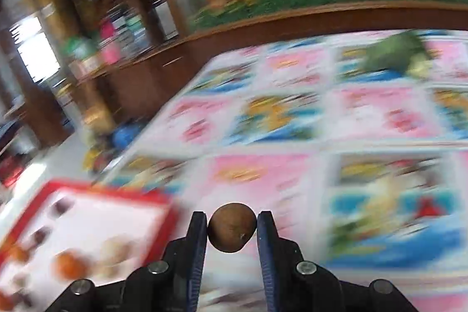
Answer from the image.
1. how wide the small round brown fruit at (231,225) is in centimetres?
2.2 cm
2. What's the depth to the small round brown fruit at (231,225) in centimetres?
11.9 cm
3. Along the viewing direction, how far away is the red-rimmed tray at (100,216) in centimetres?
28.0 cm
